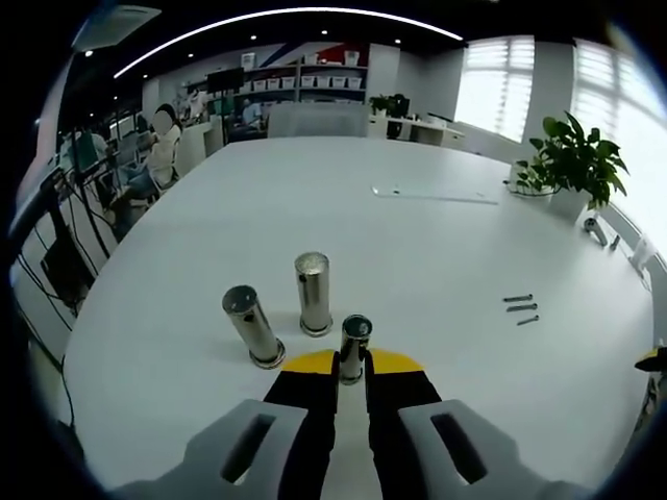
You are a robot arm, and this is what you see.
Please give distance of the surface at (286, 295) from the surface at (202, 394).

110 mm

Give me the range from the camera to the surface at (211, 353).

130 mm

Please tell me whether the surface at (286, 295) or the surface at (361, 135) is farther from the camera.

the surface at (361, 135)

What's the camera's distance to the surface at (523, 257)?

253 mm

